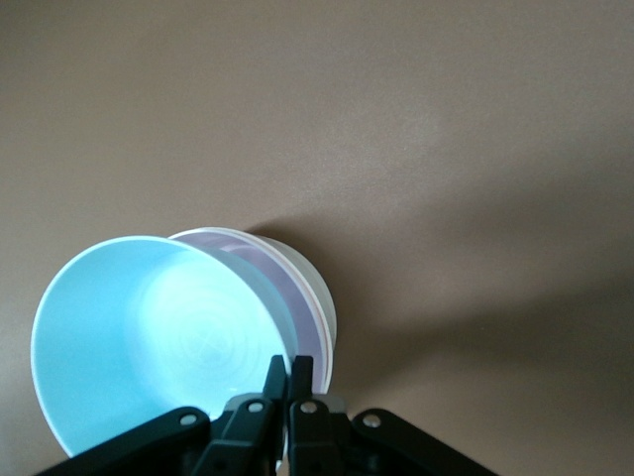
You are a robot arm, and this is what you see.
1. Tell me the distance from the camera to the spot at pixel <445, 157>. I need it in centimetres. Reply in plain English.
About 19.5 cm.
2. Find the real distance, not the image one, between the pink bowl located at <281, 278> and the tilted blue bowl located at <158, 342>. I need it in centimetres. Reply in plain English.
Approximately 8.4 cm.
3. What's the range from the camera to the pink bowl located at <281, 278> (centimetres)? Reply in plain English.
18.6 cm, roughly.
4. Please tell me whether the spot at pixel <509, 84> or the tilted blue bowl located at <158, 342> is farther from the camera. Reply in plain English.
The tilted blue bowl located at <158, 342> is deeper.
5. Estimate depth: the spot at pixel <34, 141>. I need it in centimetres. Reply in plain English.
The camera is 29.0 cm from the spot at pixel <34, 141>.
6. Which of the spot at pixel <23, 38> and the spot at pixel <272, 345> is at the front, depth-wise? Reply in plain English.
That's the spot at pixel <272, 345>.
7. How far into the scene is the spot at pixel <295, 398>, counting from the camera (centimetres)? Reply in plain English.
That's 12.5 cm.
